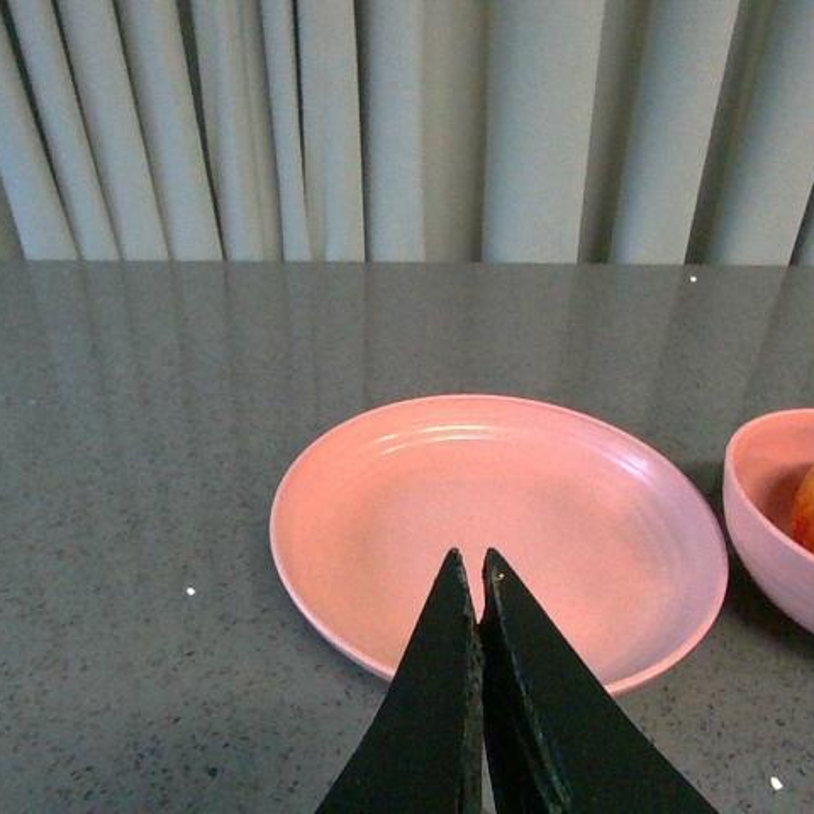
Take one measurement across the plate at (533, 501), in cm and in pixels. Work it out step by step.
Real size ≈ 18.8 cm
Opposite edges: (271, 526), (726, 556)
Size in the image = √((726 − 271)² + (556 − 526)²) = 456 px
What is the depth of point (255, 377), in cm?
46.8
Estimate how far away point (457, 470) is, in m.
0.36
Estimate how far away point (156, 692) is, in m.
0.25
